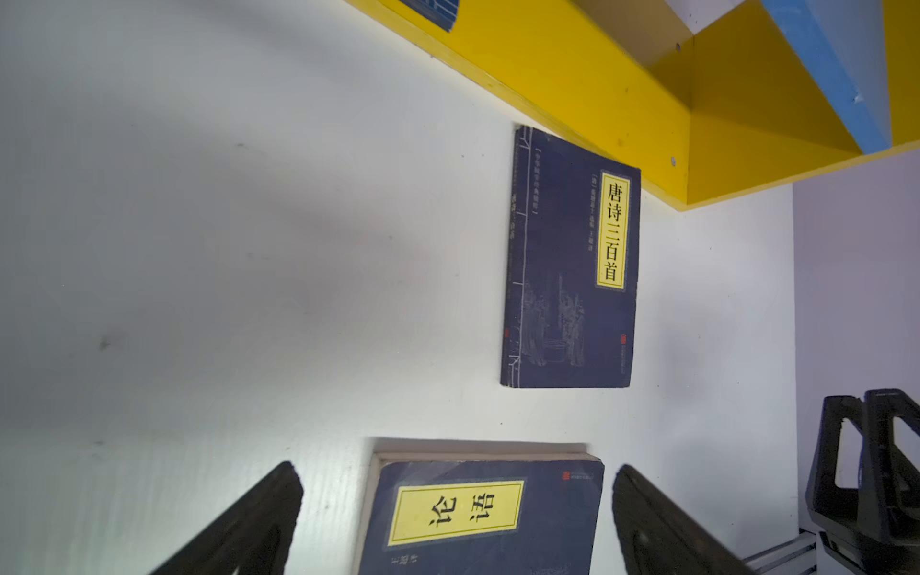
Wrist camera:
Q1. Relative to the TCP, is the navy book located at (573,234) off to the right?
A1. yes

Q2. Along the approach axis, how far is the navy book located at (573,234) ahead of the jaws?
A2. 7.8 inches

